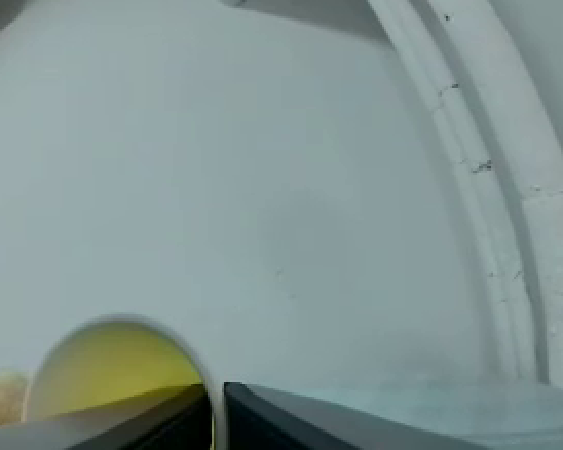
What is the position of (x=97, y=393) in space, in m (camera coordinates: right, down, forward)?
(-0.072, 0.070, 0.101)

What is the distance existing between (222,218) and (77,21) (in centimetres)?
119.8

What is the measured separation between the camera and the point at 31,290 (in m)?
0.946

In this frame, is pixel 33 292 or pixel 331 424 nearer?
pixel 331 424

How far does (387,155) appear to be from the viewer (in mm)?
951

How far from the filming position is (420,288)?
0.899 metres

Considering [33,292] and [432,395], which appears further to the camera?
[33,292]

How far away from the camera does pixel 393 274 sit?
0.909 metres

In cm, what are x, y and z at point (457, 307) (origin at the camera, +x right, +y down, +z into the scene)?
(53.5, 24.1, 88.6)

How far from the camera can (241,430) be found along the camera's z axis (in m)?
0.088

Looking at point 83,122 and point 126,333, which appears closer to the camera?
point 126,333

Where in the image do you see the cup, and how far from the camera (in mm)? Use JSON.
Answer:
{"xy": [107, 379], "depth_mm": 103}

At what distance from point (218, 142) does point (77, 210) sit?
0.585 meters

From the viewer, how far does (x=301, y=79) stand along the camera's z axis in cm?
99.5

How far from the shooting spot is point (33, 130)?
1027mm

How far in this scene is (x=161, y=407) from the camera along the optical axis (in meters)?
0.083

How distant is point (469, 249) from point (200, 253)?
83.2cm

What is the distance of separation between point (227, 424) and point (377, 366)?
35.87 inches
